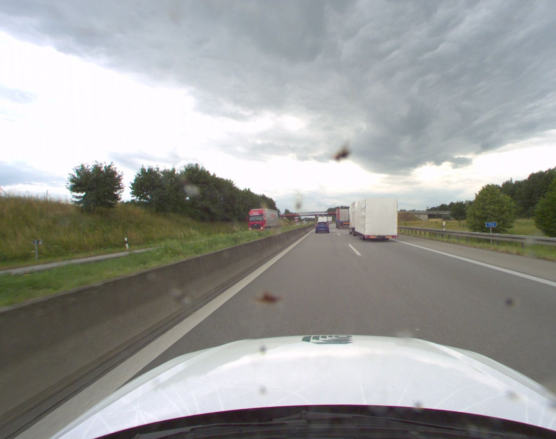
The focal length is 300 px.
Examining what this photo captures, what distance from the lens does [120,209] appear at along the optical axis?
40289 mm

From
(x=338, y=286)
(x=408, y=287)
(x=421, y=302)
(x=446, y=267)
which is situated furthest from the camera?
(x=446, y=267)

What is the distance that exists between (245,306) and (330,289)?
1951mm

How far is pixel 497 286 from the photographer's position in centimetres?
595

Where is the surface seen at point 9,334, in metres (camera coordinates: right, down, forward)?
(-2.22, 0.96, 2.94)

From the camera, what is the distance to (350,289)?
21.1 feet

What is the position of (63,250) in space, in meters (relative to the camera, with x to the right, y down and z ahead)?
(-15.74, 2.31, 25.62)

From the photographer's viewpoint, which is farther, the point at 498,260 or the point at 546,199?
the point at 546,199

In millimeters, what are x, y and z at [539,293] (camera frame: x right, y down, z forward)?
(5149, 1440, 5294)

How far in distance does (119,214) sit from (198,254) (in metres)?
35.9

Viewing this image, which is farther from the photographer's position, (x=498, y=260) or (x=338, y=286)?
(x=498, y=260)

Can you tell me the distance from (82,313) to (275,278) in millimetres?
5022

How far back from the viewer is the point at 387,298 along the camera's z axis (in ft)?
18.2

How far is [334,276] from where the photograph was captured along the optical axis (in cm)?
802

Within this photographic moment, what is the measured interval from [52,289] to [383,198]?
702 inches

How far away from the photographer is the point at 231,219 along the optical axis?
239 ft

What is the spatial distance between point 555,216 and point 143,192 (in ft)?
153

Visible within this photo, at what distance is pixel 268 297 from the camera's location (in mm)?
6265

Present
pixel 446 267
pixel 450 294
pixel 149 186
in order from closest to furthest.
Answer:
pixel 450 294, pixel 446 267, pixel 149 186

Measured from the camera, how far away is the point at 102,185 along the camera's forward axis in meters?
34.7

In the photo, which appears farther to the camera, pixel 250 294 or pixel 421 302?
pixel 250 294

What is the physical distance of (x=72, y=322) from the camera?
3596 millimetres

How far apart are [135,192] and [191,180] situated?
1317cm
